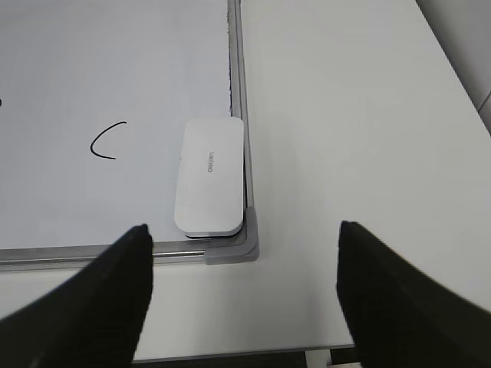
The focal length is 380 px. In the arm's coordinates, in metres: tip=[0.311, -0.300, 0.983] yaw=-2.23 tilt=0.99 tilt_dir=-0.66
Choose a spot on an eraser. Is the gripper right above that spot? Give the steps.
Eraser: at (209, 176)
Where the gripper would land: (240, 343)
Offset right in the picture: about -0.028 m
Offset up in the picture: about 0.141 m
Picture right, in the arm's axes = (cos(yaw), sin(yaw)) = (cos(-2.23), sin(-2.23)) = (-0.612, -0.790)
Picture up, in the arm's axes = (-sin(yaw), cos(yaw)) = (0.790, -0.612)
Move = offset right * picture right + offset up * picture up = -0.028 * (-0.612, -0.790) + 0.141 * (0.790, -0.612) = (0.129, -0.064) m
Target = tip + move = (0.311, -0.300) + (0.129, -0.064) = (0.440, -0.364) m
Distance to move = sqrt(0.129^2 + (-0.064)^2) = 0.144 m
Lined up (within 0.02 m)? 0.144 >= 0.02, so no
